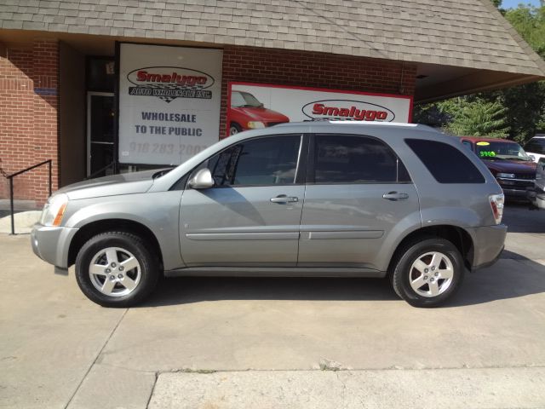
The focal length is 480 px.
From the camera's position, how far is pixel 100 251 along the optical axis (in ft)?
15.0

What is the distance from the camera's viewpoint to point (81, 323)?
4.32m

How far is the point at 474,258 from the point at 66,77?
8076 mm

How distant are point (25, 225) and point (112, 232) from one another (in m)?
3.90

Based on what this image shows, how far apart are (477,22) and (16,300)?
333 inches

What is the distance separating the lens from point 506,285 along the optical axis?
19.4ft

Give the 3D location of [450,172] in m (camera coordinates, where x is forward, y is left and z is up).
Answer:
(4.98, -1.86, 0.33)

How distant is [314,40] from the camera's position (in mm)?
7723

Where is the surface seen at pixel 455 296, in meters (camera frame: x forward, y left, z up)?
(5.40, -2.06, -1.03)

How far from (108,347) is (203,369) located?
0.86m

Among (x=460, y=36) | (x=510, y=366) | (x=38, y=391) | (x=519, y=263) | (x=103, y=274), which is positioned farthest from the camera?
(x=460, y=36)

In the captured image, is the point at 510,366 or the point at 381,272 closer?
the point at 510,366

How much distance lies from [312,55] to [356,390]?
6747 mm

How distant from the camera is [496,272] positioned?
6461 mm

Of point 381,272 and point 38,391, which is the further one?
point 381,272

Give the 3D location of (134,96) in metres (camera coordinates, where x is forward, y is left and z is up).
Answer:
(9.05, 2.62, 2.04)

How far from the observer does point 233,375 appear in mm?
3549

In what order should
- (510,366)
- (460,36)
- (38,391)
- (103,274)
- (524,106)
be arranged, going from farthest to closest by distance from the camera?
(524,106)
(460,36)
(103,274)
(510,366)
(38,391)

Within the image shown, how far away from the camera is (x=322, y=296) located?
521 cm

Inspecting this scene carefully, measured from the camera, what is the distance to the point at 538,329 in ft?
15.2

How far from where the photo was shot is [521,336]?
14.6ft

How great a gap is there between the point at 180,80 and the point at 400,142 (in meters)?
5.39

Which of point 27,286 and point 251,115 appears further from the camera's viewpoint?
point 251,115
